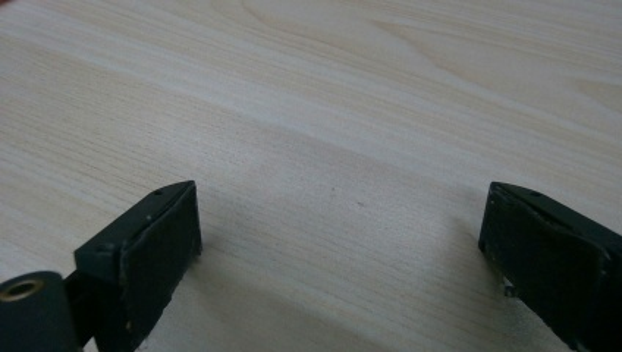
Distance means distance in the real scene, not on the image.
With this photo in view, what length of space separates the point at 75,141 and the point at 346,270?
114mm

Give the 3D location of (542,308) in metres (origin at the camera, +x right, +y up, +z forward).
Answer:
(0.052, -0.030, 0.071)

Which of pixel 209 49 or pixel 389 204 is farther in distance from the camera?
pixel 209 49

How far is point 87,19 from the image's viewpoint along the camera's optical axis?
0.505 feet

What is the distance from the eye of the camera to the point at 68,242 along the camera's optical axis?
10.5 cm

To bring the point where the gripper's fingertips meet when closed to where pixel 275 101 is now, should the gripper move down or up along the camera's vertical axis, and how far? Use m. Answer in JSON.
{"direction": "up", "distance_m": 0.039}

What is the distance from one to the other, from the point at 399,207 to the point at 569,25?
0.437ft

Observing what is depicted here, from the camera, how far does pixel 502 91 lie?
0.442 feet

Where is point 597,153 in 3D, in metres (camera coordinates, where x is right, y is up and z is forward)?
(0.111, 0.009, 0.121)

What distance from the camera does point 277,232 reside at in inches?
4.22

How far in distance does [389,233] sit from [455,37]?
10.4cm

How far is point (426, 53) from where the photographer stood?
0.144 metres

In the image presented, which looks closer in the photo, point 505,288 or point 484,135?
point 505,288

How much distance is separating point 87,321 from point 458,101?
5.48 inches

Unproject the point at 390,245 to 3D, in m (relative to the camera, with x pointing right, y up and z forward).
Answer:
(0.027, -0.023, 0.105)

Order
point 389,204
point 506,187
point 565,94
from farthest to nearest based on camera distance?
point 565,94 → point 389,204 → point 506,187

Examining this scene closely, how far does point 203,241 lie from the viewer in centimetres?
10.6

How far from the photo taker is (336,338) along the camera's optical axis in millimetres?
93

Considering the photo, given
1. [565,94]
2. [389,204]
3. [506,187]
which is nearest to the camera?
[506,187]

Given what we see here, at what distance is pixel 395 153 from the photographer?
121 millimetres

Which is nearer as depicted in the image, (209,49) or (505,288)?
(505,288)

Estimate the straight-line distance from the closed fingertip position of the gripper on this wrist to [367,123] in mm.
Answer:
36

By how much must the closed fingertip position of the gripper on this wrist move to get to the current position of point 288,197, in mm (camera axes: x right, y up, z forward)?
(-17, 1, 1)

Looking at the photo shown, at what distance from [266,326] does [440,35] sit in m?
0.145

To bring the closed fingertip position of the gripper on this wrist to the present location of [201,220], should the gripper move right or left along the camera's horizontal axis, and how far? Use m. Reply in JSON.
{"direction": "left", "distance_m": 0.046}

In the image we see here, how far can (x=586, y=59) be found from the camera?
0.469 ft

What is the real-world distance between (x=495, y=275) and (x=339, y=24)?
0.410 feet
